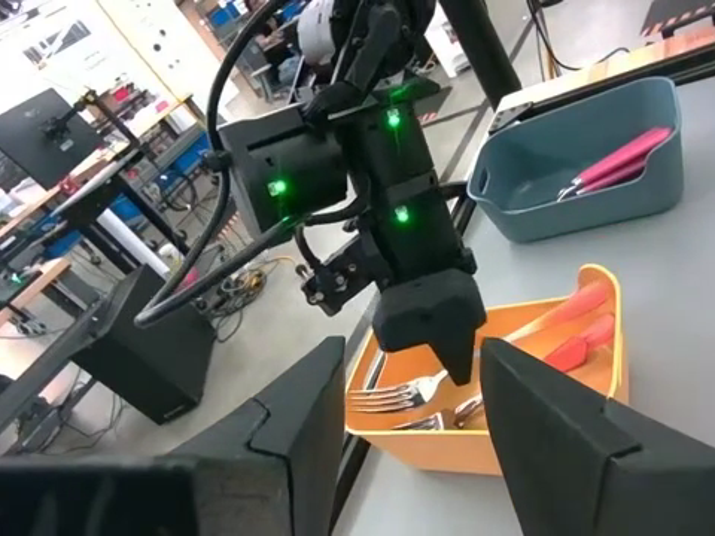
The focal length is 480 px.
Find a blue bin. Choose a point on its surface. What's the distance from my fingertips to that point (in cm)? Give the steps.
Where the fingertips would meet: at (415, 356), depth ≈ 11.0 cm
Blue bin: at (536, 155), depth ≈ 58.5 cm
Forward = object depth - fingertip depth = 58.5 - 11.0 = 47.5 cm
Right of the fingertips ≈ 19.2 cm
Down from the fingertips ≈ -16.1 cm
Total distance = √(forward² + right² + down²) = √(47.5² + 19.2² + (-16.1)²) = 53.7 cm
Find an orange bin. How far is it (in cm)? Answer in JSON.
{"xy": [453, 451], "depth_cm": 33.0}
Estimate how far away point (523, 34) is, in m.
3.576
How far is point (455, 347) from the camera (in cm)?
33.4
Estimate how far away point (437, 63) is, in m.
4.172
